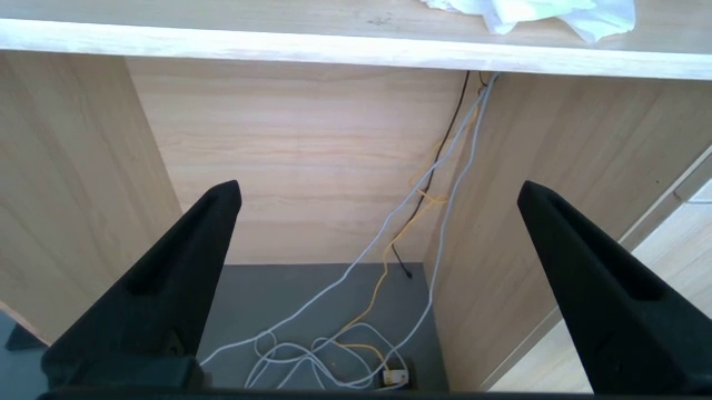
depth at the surface at [496, 95] - 770 mm.
depth at the counter seen at [278, 45] - 220 mm.
the surface at [286, 118] depth estimate - 869 mm.
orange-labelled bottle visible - No.
